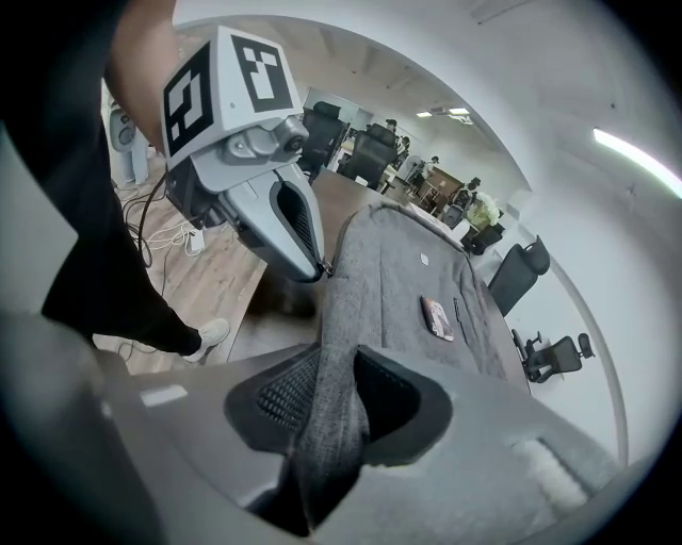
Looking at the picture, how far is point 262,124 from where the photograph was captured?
0.272 feet

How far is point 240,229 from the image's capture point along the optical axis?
0.108 m

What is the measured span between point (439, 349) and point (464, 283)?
0.198 m

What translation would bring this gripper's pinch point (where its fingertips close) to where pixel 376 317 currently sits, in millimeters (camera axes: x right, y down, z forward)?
(42, -2, 46)

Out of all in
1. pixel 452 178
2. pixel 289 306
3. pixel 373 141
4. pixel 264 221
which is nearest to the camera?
pixel 264 221

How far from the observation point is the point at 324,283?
213 mm

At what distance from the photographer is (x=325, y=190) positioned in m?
0.454

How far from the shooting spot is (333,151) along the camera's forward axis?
1.669m

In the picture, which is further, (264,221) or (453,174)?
(453,174)

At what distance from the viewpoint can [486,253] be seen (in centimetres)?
261.4

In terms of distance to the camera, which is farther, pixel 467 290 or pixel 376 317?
pixel 467 290

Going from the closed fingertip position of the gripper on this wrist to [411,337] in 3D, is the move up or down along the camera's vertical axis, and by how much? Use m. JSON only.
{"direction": "down", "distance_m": 0.025}

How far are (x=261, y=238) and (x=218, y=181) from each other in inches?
1.87

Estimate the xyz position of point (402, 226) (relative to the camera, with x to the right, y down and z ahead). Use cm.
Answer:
(11.4, -7.5, 28.5)

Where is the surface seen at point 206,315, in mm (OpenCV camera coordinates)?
(-737, 272, 710)

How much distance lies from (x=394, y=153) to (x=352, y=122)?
4230 millimetres

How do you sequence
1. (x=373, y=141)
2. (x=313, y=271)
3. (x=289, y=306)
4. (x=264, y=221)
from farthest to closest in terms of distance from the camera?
(x=373, y=141) → (x=289, y=306) → (x=313, y=271) → (x=264, y=221)

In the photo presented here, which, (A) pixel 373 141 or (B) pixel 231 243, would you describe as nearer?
(B) pixel 231 243

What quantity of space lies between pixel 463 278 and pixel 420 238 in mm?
126

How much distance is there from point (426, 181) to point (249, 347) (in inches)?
228.51

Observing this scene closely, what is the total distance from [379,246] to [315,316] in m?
0.129

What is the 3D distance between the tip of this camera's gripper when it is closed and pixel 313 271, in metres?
0.064

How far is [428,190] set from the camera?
14.135ft

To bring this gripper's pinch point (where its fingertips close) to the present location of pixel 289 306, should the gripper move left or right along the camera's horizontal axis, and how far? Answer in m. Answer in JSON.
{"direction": "left", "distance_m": 0.051}

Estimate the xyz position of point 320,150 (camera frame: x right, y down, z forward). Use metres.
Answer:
(-0.206, -1.155, 1.398)

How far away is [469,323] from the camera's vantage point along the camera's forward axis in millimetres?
218

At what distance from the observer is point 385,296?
0.589ft
